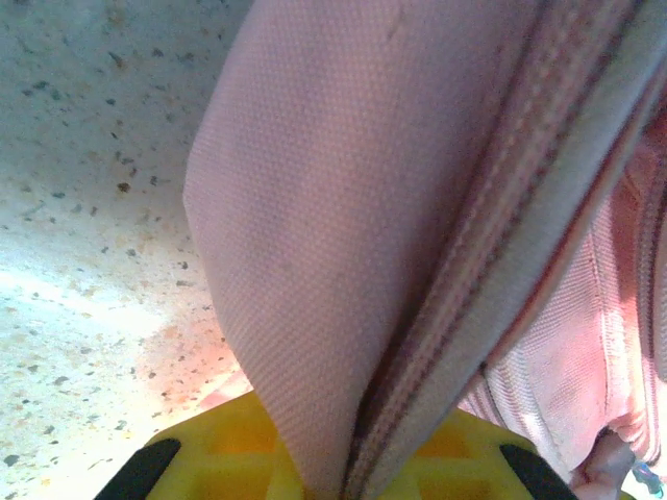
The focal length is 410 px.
In this image, the depth of the point at column 158, row 450 is roughly 60 millimeters.
The distance of the point at column 164, row 76 from the point at column 92, row 111 is about 16 millimeters.
In camera coordinates, the point at column 92, row 111 has a depth of 80 millimeters.
Seen from the camera, the point at column 155, row 94 lies at a depth of 85 millimeters.
Between the point at column 0, row 327 and the point at column 158, row 450, the distance is 60 millimeters.
The distance between the lens and the point at column 212, row 397 is 145 millimeters.
